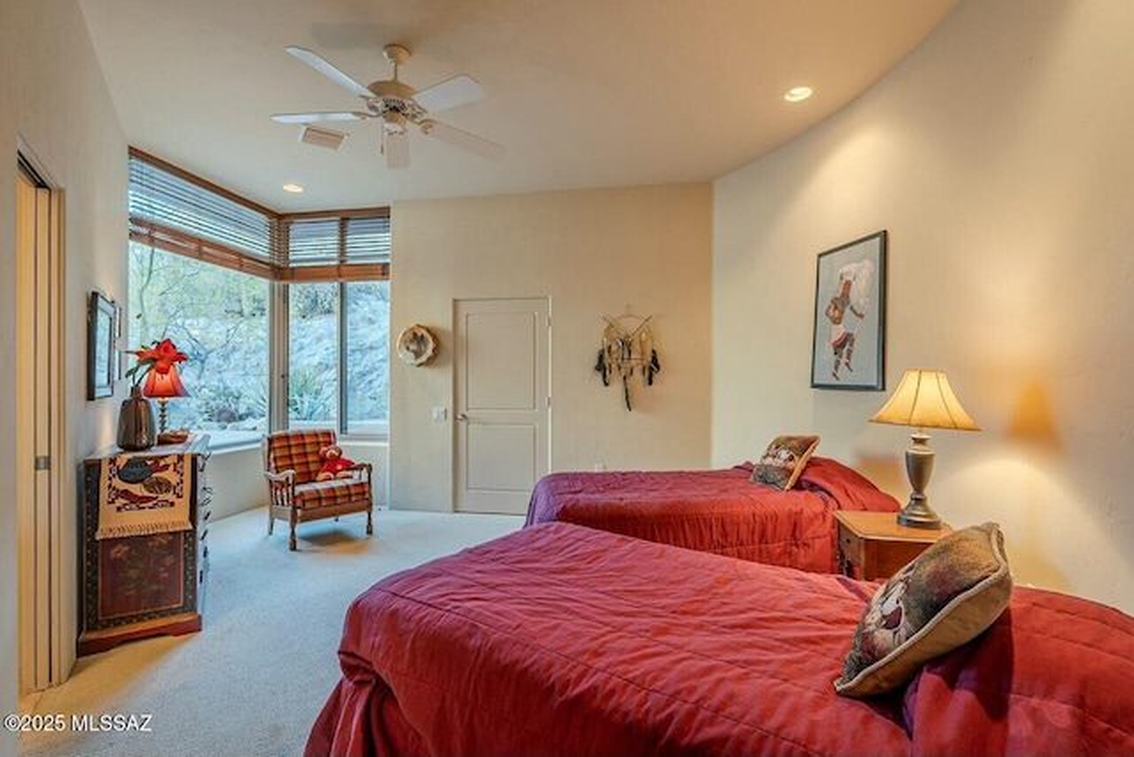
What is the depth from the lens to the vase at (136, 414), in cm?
278.9
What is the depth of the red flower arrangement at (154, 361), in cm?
303.9
